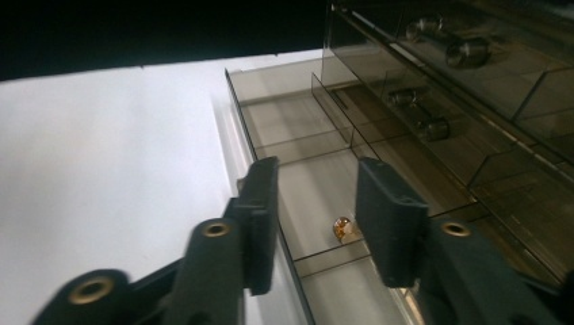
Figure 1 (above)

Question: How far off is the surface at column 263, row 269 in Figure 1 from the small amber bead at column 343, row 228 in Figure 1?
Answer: 7.6 cm

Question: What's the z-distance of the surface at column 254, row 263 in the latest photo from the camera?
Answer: 7.4 cm

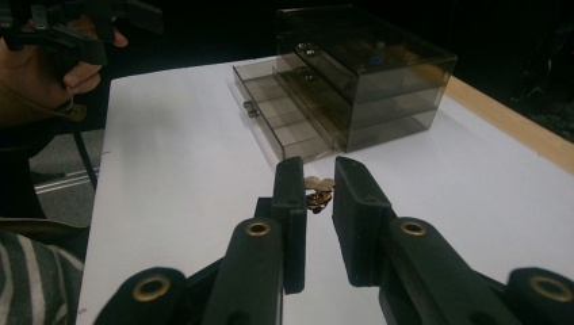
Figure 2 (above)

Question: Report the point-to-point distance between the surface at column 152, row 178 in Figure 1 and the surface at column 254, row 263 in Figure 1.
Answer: 12.8 cm

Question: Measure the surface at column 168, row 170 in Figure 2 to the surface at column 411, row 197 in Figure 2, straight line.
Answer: 27.2 cm

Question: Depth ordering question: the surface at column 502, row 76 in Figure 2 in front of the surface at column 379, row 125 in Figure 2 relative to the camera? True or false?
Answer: False

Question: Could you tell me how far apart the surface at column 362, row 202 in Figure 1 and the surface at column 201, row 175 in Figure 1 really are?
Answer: 11.6 cm

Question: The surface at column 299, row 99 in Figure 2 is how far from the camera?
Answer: 43.7 cm

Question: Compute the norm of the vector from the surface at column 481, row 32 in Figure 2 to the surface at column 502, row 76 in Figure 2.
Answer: 25.8 cm

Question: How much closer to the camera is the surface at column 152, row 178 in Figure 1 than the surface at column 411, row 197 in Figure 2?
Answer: 13.4 cm

